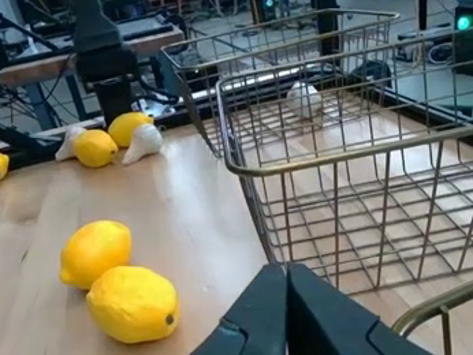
Describe the move, relative to the hand, that would put the fingertips at the yellow lemon seen at (133, 301). Give it in m. Answer in a sentence.
Answer:
To touch the yellow lemon seen at (133, 301), the robot must shift its gripper 0.079m left, 0.100m down and 0.152m forward.
